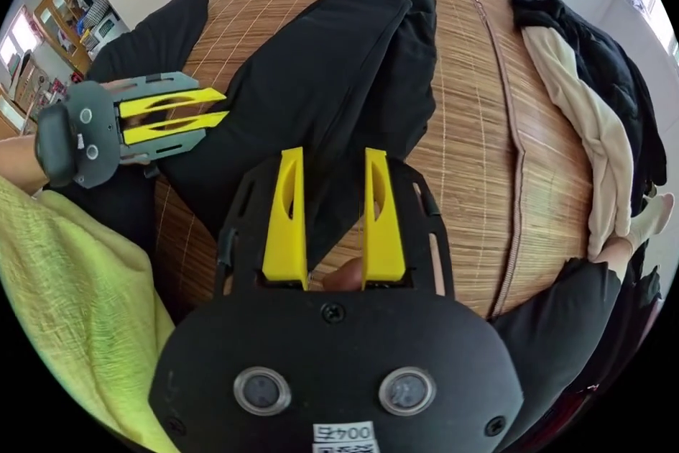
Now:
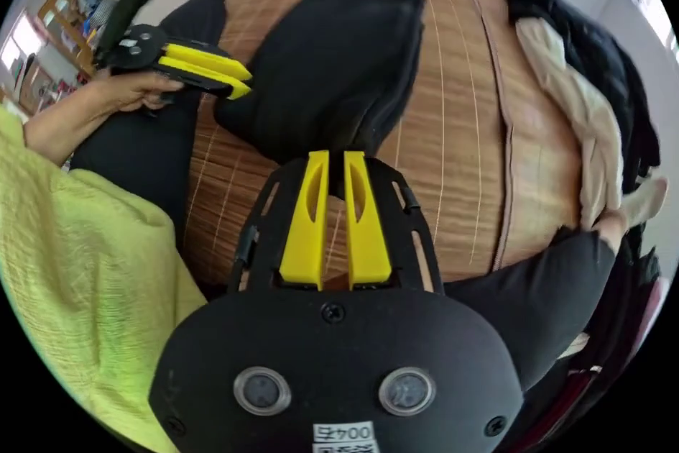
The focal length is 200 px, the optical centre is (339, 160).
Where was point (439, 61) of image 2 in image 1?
[440, 71]
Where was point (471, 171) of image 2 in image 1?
[475, 209]
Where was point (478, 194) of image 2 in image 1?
[481, 236]
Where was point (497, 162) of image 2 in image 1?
[505, 196]
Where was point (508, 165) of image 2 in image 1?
[517, 198]
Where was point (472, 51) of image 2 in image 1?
[477, 60]
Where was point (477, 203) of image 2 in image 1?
[479, 246]
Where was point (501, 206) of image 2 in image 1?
[506, 248]
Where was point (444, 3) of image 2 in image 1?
[445, 5]
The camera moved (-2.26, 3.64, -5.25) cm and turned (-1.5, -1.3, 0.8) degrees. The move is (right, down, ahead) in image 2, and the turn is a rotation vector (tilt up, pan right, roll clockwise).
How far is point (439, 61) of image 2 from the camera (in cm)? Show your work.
In image 1: (440, 71)
Lens distortion: too large to triangulate
Estimated depth ≈ 33.0 cm
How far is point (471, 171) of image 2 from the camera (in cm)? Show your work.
In image 1: (475, 209)
Lens distortion: too large to triangulate
Estimated depth ≈ 26.5 cm
